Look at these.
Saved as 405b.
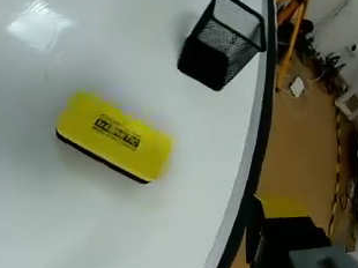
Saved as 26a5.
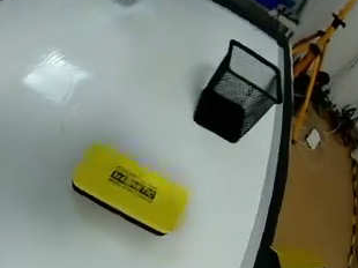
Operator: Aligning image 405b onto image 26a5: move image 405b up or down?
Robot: down
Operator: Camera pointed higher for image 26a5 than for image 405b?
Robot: yes
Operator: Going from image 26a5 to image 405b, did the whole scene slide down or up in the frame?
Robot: up
